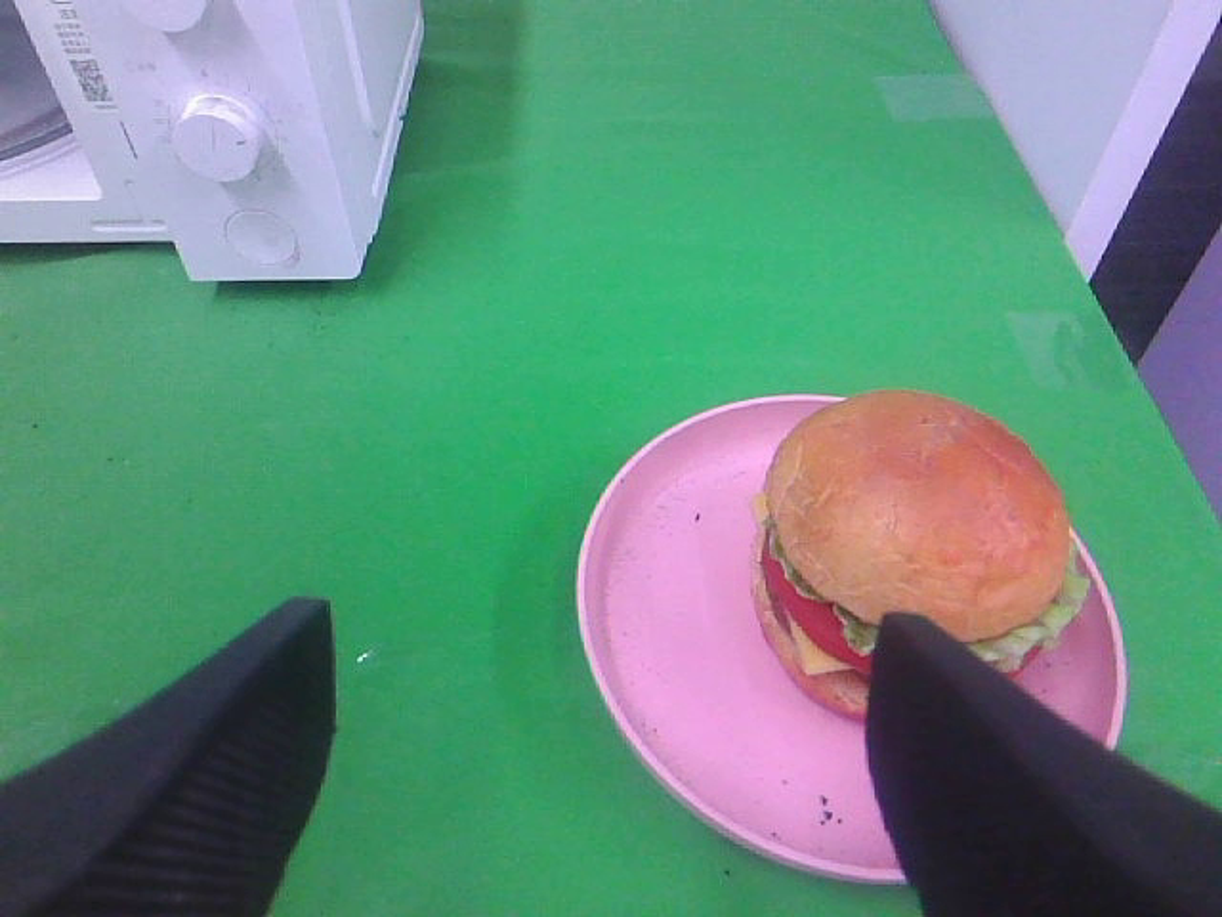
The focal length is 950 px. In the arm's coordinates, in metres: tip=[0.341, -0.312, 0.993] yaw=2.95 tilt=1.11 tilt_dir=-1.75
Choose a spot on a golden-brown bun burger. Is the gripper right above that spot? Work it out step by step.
Golden-brown bun burger: pixel (919, 545)
Where the gripper would land: below the picture
Error right in the picture ≈ 0.097 m
Error up in the picture ≈ 0.113 m
Picture right, in the arm's axes = (cos(yaw), sin(yaw)) = (cos(2.95), sin(2.95)) = (-0.982, 0.190)
Picture up, in the arm's axes = (-sin(yaw), cos(yaw)) = (-0.190, -0.982)
Move = error right × picture right + error up × picture up = 0.097 × (-0.982, 0.190) + 0.113 × (-0.190, -0.982) = (-0.117, -0.093) m
Target = tip + move = (0.341, -0.312) + (-0.117, -0.093) = (0.224, -0.405) m
Length of the move = √((-0.117)² + (-0.093)²) = 0.149 m
Lined up (within 0.02 m)? 0.149 ≥ 0.02, so no
